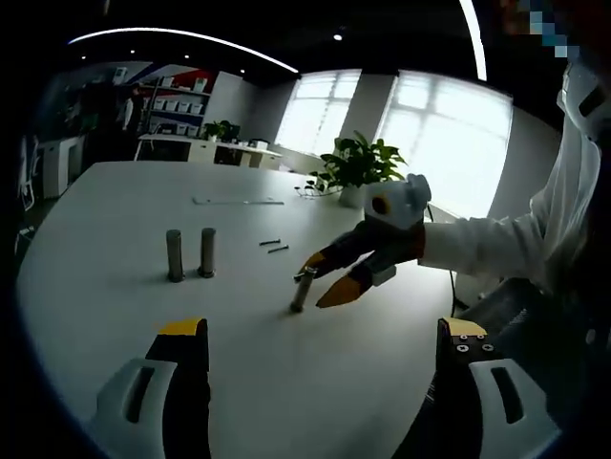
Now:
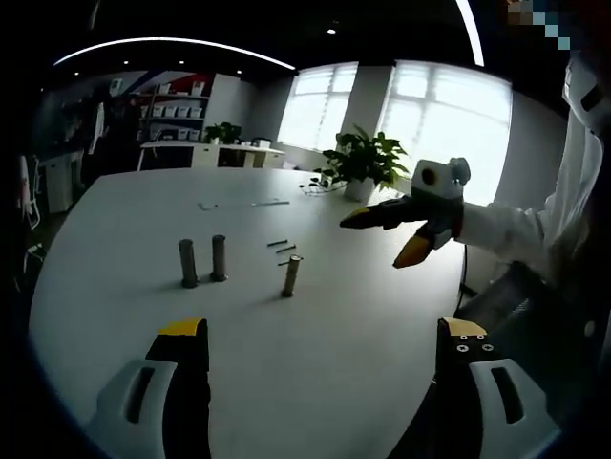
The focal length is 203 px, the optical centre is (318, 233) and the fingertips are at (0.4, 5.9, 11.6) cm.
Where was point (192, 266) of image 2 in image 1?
[178, 259]
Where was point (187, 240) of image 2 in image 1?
[175, 231]
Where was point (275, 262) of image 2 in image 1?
[267, 262]
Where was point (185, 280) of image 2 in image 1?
[171, 273]
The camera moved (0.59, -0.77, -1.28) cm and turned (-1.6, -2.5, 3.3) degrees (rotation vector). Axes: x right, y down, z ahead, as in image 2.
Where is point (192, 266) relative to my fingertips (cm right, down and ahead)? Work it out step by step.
In image 1: (178, 259)
Lens distortion: too large to triangulate
Depth ~ 22.4 cm
Right of the camera ~ -16.4 cm
Down from the camera ~ 4.2 cm
Offset = (right, down, depth) - fingertips = (-16.4, 4.2, 22.4) - (0.4, 5.9, 11.6) = (-16.8, -1.7, 10.8) cm
Is that point where the fingertips would close? no
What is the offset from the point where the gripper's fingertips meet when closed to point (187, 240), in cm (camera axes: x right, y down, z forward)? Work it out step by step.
In image 1: (175, 231)
Lens distortion: too large to triangulate
Depth ~ 21.6 cm
Right of the camera ~ -16.4 cm
Down from the camera ~ 0.9 cm
Offset = (right, down, depth) - fingertips = (-16.4, 0.9, 21.6) - (0.4, 5.9, 11.6) = (-16.8, -5.0, 10.0) cm
Is that point where the fingertips would close? no
